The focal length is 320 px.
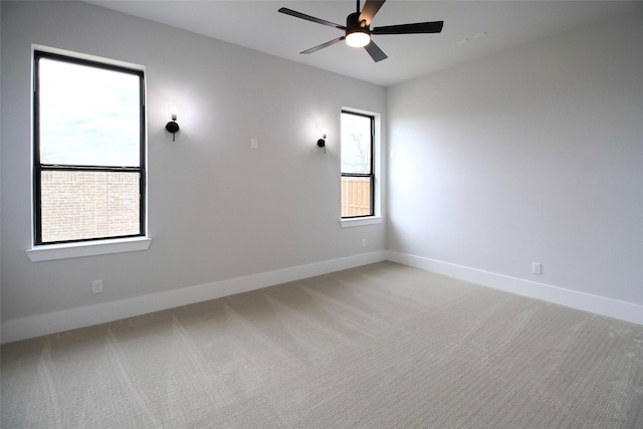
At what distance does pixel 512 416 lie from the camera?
1901 millimetres

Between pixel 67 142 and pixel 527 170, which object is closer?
pixel 67 142

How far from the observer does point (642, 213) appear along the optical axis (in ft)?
10.3

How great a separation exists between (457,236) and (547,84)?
216 cm

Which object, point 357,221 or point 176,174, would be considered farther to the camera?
point 357,221

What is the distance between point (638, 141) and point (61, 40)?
5.51 m

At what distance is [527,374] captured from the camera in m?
2.32

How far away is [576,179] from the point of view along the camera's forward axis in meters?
3.57

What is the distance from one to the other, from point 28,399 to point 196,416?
112 centimetres

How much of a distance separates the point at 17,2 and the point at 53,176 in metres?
1.46

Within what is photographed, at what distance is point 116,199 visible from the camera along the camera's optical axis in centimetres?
332

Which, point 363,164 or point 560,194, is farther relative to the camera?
point 363,164

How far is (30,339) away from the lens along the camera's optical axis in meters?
2.83

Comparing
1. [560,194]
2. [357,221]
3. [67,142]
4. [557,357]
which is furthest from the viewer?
[357,221]

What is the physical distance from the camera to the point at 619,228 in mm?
3291

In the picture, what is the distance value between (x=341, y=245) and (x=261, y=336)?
2434mm

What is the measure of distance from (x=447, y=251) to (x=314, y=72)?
10.7 ft

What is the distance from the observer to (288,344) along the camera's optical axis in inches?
109

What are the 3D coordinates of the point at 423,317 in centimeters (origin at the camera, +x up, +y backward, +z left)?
(-105, -329, -104)

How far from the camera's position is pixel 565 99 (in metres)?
3.62

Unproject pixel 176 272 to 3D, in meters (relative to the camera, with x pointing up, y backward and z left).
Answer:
(-0.65, -3.60, 1.61)

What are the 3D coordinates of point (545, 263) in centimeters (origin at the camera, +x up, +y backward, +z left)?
(-58, -383, -265)

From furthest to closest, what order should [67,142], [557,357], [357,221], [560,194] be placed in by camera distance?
[357,221]
[560,194]
[67,142]
[557,357]
